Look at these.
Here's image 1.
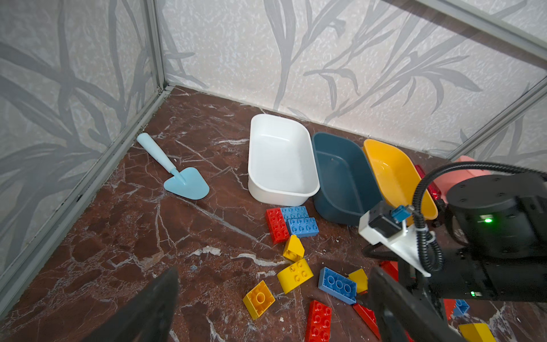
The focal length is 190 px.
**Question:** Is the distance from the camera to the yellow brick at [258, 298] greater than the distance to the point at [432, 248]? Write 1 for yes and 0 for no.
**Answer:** 1

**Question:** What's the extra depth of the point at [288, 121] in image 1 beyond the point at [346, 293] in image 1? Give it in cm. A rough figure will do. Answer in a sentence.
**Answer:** I'd say 21 cm.

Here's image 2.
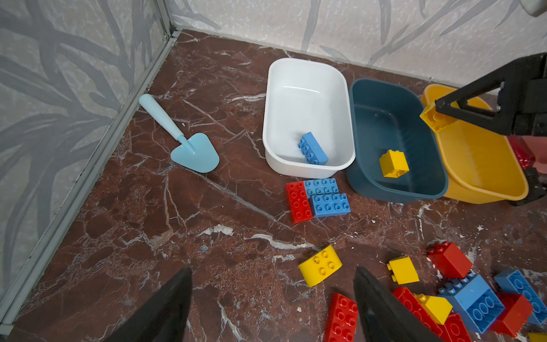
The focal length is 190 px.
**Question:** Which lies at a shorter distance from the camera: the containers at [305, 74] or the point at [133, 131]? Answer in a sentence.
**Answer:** That would be the point at [133, 131].

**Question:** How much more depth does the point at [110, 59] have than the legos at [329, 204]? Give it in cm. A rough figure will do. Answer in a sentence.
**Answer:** I'd say 7 cm.

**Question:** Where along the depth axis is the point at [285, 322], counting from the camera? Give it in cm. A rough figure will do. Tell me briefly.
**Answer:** Looks like 27 cm.

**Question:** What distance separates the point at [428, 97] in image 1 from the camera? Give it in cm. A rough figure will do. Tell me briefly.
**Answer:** Approximately 68 cm.

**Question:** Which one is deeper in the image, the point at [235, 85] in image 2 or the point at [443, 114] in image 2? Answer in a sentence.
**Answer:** My answer is the point at [235, 85] in image 2.

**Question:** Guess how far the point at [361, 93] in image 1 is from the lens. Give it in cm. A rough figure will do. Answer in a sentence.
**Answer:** The point at [361, 93] in image 1 sits about 67 cm away.

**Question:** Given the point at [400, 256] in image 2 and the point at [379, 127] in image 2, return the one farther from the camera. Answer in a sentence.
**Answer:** The point at [379, 127] in image 2 is farther.

